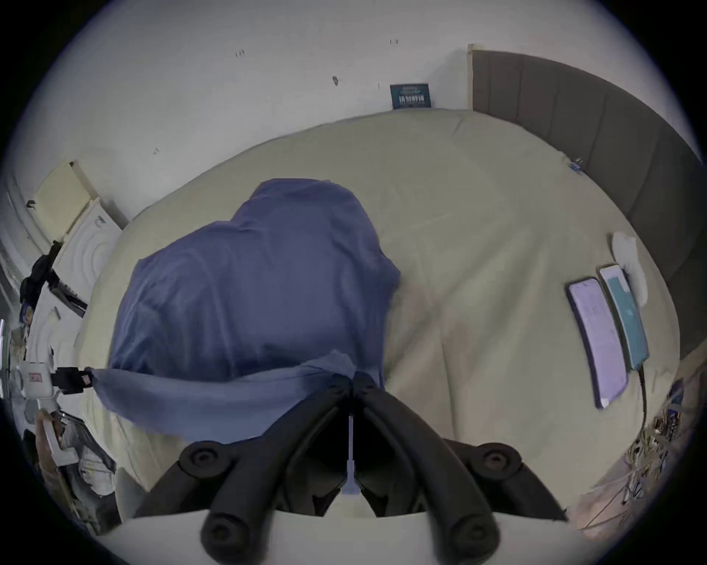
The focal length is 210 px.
sensor-to-surface at (505, 348) distance = 6 inches
estimated depth of the surface at (494, 254) = 9 inches
the surface at (377, 103) z distance from camera = 27 inches
the surface at (440, 325) vs the surface at (524, 202) farther = the surface at (524, 202)
the surface at (495, 144) observed depth = 14 inches
lens-to-surface at (398, 149) distance = 16 inches
